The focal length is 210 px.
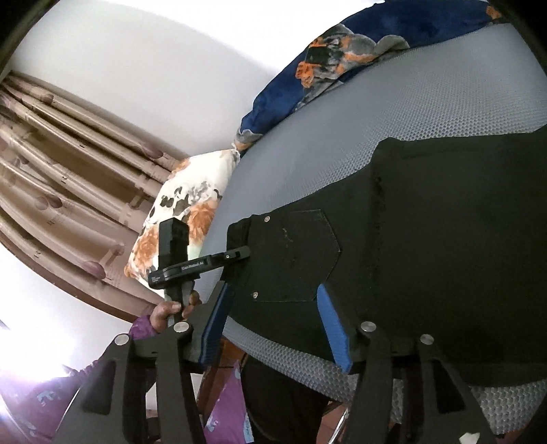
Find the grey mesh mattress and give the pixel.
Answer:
(393, 113)

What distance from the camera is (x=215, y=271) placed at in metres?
0.481

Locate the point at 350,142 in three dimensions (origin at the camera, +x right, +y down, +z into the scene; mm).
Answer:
(119, -137, 288)

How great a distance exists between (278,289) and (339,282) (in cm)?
8.5

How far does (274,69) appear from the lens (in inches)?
19.33

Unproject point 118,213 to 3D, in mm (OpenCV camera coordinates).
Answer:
(-744, -91, 816)

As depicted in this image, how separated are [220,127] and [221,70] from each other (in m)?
0.290

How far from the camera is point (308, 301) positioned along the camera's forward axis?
0.705 feet

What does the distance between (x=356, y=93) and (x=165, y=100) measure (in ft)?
2.532

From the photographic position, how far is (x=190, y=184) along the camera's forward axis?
76.7cm

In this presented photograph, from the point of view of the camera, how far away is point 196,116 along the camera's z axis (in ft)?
2.484

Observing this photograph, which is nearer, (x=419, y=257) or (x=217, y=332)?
(x=217, y=332)

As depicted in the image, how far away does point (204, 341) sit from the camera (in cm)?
7.2

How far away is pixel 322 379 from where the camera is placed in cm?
16.5

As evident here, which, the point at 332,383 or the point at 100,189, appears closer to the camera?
the point at 332,383

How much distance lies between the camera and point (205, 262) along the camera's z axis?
292 millimetres

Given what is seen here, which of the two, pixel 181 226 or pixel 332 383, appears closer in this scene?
pixel 332 383

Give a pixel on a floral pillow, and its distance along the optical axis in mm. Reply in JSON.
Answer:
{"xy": [185, 212], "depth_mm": 716}

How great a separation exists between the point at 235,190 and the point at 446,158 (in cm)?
57.3
